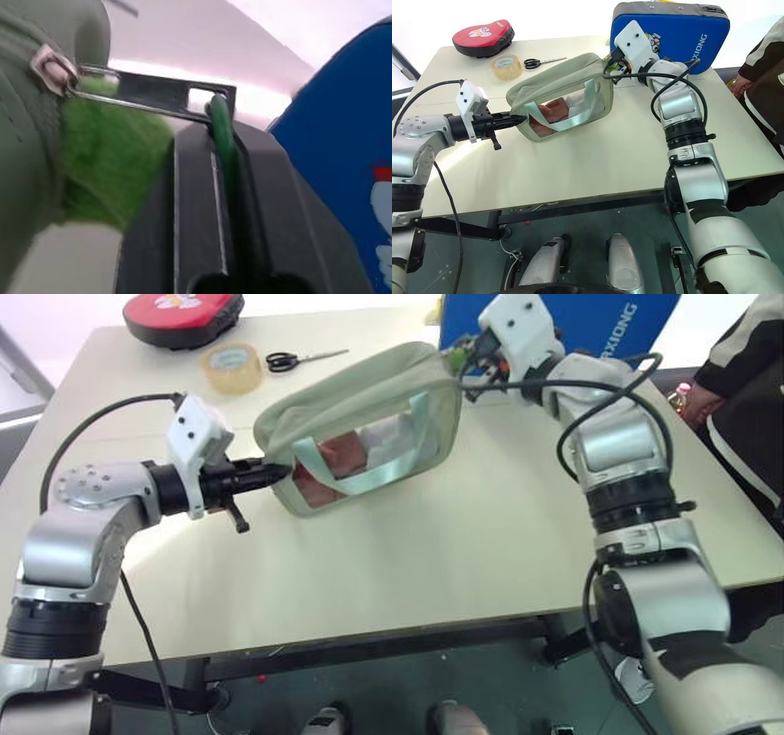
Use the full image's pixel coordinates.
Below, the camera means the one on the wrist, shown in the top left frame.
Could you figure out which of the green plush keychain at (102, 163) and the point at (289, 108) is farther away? point at (289, 108)
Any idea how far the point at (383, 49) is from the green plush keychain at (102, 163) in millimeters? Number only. 228
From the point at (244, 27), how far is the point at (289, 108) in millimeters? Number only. 271
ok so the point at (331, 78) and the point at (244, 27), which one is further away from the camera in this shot point at (244, 27)
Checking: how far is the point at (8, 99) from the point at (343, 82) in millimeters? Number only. 243
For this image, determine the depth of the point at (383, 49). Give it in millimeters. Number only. 273
